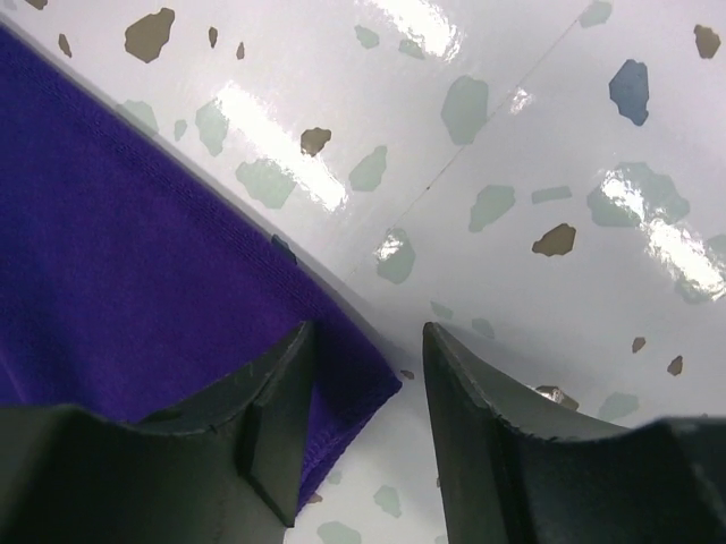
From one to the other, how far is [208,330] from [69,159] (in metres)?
0.088

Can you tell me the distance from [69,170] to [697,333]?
228mm

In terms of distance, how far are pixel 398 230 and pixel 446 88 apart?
45mm

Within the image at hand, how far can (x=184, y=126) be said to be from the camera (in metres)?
0.162

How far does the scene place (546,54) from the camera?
11.8 cm

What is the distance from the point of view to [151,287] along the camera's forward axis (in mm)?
179

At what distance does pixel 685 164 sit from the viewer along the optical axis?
4.48 inches

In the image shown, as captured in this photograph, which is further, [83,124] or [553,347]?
[83,124]

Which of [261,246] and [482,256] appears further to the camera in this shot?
[261,246]

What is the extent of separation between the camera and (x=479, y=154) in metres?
0.130

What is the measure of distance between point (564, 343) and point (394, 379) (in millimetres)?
58

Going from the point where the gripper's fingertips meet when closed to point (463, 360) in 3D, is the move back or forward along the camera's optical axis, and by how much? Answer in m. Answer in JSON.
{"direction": "back", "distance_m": 0.045}

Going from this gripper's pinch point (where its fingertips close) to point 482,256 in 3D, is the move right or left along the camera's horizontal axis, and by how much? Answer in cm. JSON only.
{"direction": "right", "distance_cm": 3.6}

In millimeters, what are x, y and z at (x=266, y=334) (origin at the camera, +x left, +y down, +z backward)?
(40, 21, -169)

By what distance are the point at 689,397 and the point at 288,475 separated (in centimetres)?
11.6

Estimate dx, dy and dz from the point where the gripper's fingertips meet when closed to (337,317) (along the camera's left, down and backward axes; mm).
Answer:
(11, -4, -9)

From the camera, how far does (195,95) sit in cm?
15.7

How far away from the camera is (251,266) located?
0.535 feet

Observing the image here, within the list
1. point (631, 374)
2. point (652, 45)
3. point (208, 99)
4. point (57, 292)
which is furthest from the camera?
point (57, 292)

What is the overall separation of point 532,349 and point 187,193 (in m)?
0.132

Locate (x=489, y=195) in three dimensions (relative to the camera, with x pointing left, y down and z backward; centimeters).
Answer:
(-3.5, -2.5, -13.3)

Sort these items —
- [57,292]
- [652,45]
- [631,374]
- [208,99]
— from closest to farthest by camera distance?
1. [652,45]
2. [631,374]
3. [208,99]
4. [57,292]

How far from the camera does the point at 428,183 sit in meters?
0.138

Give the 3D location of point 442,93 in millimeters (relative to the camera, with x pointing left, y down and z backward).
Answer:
(-21, -54, -129)

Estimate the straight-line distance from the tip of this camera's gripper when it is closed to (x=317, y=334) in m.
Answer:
0.022

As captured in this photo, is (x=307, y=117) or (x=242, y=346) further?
(x=242, y=346)

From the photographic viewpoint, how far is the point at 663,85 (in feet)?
0.364
